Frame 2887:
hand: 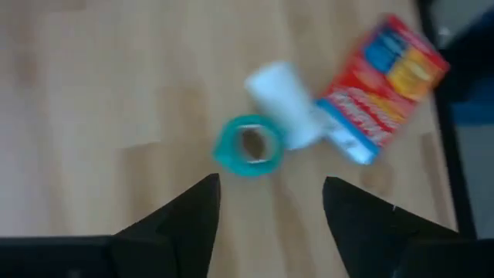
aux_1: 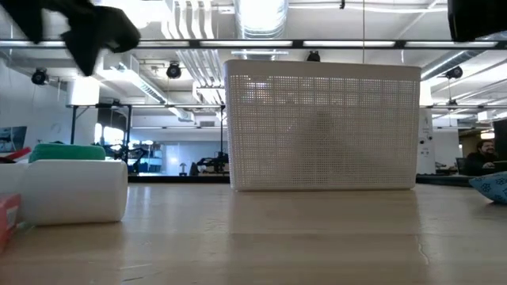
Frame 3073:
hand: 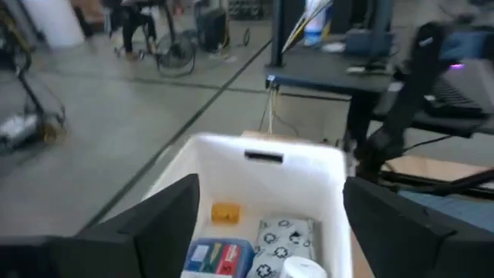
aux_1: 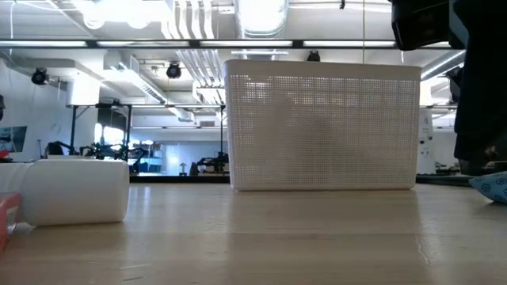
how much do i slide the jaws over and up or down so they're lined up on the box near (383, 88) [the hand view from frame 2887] Move 4.2 inches to the right and 1.0 inches up to align with the box near (383, 88).
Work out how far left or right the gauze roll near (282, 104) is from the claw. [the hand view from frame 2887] About 0.6 inches to the right, I think.
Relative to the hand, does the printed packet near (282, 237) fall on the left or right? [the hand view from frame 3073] From what I can see, right.
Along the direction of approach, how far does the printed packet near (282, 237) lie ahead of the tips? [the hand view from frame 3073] 11.3 inches ahead.
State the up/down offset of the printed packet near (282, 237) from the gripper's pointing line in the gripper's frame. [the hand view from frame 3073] About 11.0 inches down.
